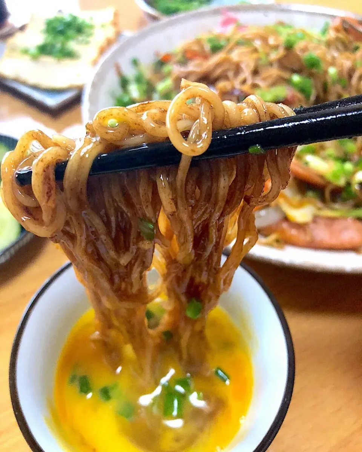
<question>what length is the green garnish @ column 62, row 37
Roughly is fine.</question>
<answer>about 2in</answer>
